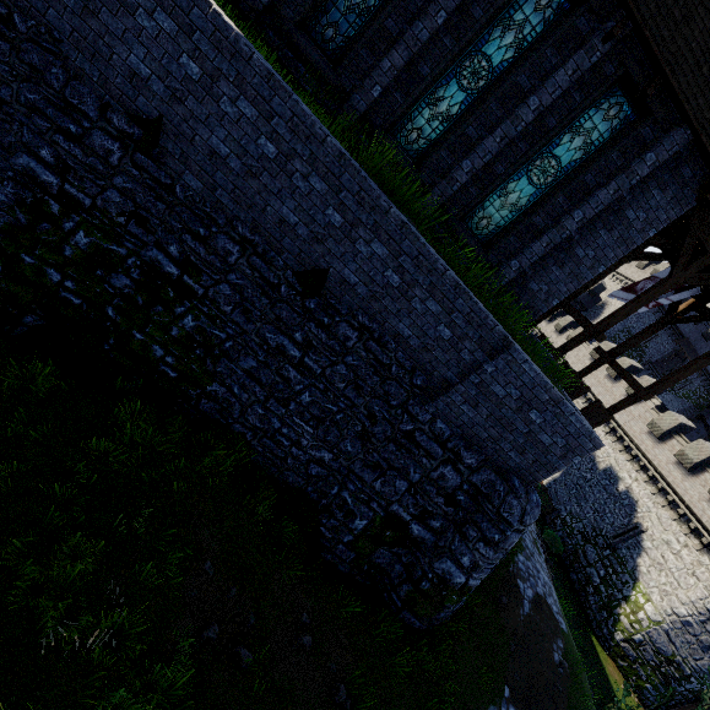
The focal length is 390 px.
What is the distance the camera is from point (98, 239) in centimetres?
675

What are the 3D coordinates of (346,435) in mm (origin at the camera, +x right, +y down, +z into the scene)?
(-193, 1748, 8519)

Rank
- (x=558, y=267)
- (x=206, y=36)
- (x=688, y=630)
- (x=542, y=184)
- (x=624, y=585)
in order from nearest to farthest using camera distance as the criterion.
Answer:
1. (x=206, y=36)
2. (x=542, y=184)
3. (x=558, y=267)
4. (x=688, y=630)
5. (x=624, y=585)

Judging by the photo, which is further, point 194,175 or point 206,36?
point 194,175

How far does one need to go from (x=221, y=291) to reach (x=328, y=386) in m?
2.79

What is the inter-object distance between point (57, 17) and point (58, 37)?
0.77ft

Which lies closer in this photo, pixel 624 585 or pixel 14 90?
pixel 14 90

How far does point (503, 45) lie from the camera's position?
905 cm

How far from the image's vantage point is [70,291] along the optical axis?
704 cm

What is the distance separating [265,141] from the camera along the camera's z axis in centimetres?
620

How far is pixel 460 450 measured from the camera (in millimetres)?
8792

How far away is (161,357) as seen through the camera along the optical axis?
24.9 feet

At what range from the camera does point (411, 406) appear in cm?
835

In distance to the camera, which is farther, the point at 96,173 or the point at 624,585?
the point at 624,585

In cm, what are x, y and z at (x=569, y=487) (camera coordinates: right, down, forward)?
(1662, 1027, 3078)

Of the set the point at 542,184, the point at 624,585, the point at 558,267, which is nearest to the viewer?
the point at 542,184

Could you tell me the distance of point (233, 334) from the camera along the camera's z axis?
753cm

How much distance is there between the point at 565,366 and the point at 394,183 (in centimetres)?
1541

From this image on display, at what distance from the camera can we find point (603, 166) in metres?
9.96

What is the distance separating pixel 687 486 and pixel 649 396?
580 inches

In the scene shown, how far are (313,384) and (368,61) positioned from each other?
7.71 metres

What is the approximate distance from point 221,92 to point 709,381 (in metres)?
66.0

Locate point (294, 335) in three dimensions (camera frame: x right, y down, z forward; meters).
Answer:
(-1.18, -0.38, 7.62)
